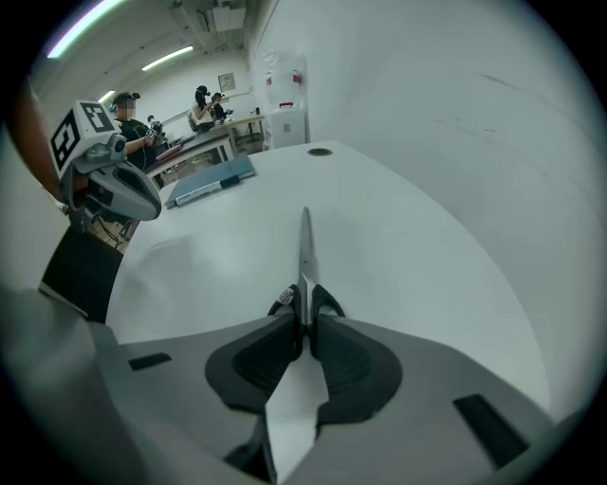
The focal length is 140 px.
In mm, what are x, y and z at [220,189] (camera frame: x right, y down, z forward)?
(-174, -110, 262)

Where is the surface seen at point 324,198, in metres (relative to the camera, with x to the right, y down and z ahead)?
(0.032, -0.070, 0.218)

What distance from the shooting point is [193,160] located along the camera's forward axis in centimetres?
277.5

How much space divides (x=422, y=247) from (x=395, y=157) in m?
0.465

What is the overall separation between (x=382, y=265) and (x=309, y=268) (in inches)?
3.11

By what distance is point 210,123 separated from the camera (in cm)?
180.2

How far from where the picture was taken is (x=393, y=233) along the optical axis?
16.7 cm

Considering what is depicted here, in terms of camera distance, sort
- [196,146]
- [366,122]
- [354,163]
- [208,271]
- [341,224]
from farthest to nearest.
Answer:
[196,146]
[366,122]
[354,163]
[341,224]
[208,271]

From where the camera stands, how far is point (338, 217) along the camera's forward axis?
190 millimetres

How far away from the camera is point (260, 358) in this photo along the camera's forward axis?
0.212 ft

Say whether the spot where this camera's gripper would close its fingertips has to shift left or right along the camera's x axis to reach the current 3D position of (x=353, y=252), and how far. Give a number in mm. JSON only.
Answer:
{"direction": "right", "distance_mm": 61}

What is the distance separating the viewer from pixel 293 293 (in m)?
0.127

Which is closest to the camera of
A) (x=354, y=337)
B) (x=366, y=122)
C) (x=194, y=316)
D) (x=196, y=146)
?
(x=354, y=337)

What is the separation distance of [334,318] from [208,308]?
122 mm

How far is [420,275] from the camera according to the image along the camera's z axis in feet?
0.426

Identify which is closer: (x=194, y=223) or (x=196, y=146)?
(x=194, y=223)

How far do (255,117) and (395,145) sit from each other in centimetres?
271.3

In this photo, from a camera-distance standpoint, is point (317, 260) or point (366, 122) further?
point (366, 122)

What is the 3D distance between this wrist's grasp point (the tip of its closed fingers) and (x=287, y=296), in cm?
2.1

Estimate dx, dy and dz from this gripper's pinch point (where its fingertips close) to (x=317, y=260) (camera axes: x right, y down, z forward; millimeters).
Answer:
(20, -35, 44)

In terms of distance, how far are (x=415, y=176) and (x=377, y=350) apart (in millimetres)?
546

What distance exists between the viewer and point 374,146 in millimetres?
501

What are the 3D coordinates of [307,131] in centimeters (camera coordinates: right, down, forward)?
(2.6, -93.4, 101.7)

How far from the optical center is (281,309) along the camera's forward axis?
0.402 feet

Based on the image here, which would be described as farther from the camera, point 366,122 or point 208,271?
point 366,122

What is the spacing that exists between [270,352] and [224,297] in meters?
0.082

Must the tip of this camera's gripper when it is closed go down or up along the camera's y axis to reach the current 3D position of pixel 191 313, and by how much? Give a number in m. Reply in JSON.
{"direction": "down", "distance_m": 0.020}
